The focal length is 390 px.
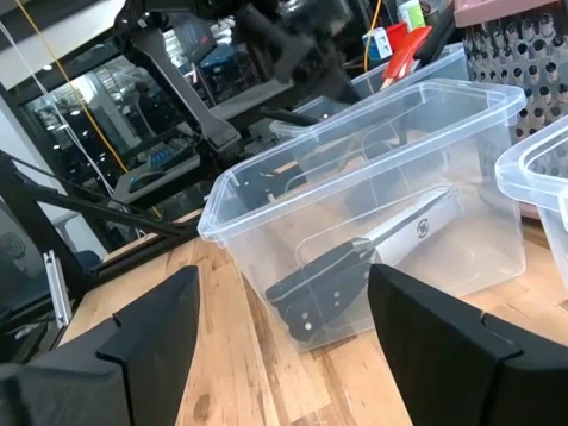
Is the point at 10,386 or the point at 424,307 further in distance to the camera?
the point at 424,307

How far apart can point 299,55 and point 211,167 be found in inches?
12.81

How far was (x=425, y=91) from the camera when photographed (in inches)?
15.75

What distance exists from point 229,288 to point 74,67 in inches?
151.50

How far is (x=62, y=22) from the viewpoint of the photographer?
3465 mm

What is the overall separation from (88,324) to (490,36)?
65.9 cm

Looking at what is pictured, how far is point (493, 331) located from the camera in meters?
0.070

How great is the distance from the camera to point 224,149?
708mm

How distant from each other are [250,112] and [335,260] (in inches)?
39.99

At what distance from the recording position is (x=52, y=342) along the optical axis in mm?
606

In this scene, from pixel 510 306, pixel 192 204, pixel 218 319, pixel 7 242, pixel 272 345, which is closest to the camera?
pixel 510 306

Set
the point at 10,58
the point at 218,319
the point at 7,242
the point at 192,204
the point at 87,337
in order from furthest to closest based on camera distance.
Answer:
the point at 10,58, the point at 7,242, the point at 192,204, the point at 218,319, the point at 87,337

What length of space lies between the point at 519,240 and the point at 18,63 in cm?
432.2

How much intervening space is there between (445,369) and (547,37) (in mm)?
317

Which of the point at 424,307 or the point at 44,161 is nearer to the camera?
the point at 424,307

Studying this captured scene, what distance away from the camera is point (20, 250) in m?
2.427

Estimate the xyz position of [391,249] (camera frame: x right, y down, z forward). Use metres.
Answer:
(0.082, 0.028, 0.303)

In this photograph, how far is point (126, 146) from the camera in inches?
145.31

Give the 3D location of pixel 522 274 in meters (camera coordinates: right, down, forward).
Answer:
(0.199, 0.051, 0.336)

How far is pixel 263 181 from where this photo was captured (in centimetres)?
44.4

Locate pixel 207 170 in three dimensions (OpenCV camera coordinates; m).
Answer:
(-0.151, -0.084, 0.749)

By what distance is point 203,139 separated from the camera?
706 millimetres

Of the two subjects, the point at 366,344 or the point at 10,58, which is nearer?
the point at 366,344
